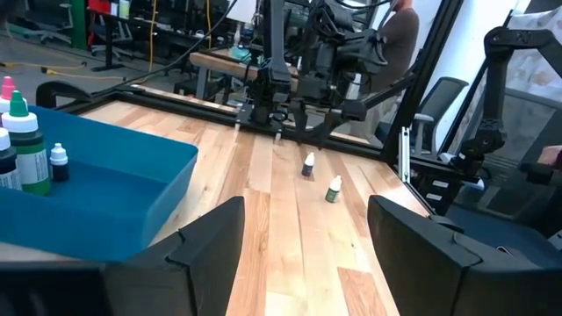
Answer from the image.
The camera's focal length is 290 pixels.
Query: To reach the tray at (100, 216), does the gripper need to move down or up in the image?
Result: down
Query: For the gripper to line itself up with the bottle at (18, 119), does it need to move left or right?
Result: left
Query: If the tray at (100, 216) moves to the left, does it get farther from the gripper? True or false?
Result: True.
